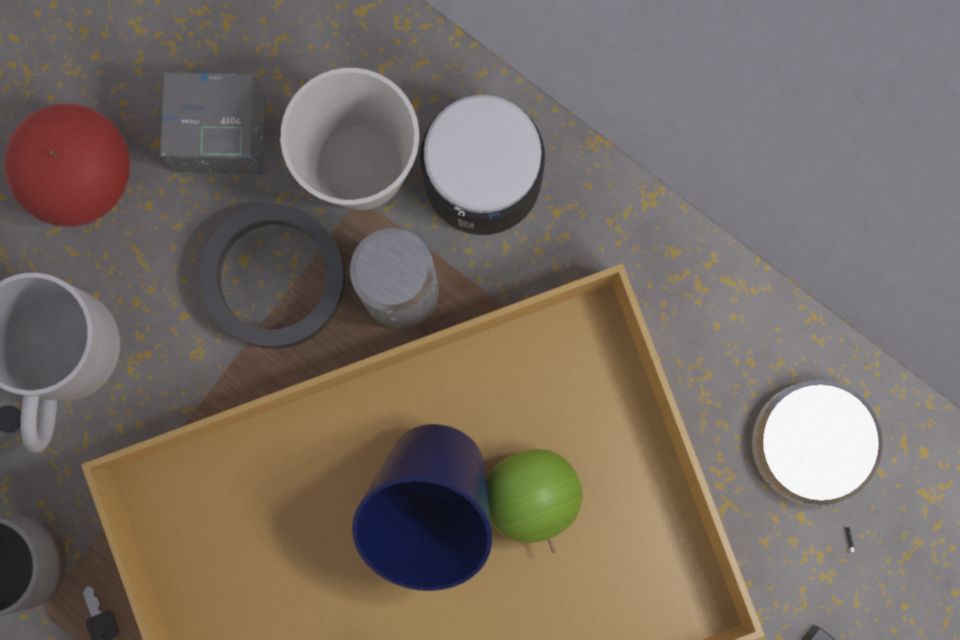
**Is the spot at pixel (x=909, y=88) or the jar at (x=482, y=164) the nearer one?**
The jar at (x=482, y=164)

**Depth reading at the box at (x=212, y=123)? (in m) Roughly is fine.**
1.3 m

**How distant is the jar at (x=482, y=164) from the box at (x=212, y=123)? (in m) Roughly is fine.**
0.2 m

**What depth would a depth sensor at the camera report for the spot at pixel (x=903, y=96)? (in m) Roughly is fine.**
2.0 m

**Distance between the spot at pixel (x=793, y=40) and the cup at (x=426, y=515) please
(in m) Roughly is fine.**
0.9 m

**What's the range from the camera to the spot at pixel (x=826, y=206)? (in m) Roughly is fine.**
2.0 m

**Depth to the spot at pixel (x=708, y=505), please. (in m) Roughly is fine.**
1.3 m

